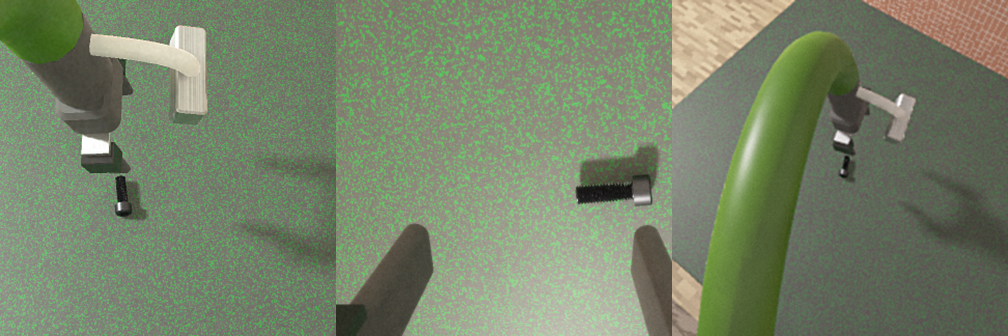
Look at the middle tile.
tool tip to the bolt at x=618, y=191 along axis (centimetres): 9.0
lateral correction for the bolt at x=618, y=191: right
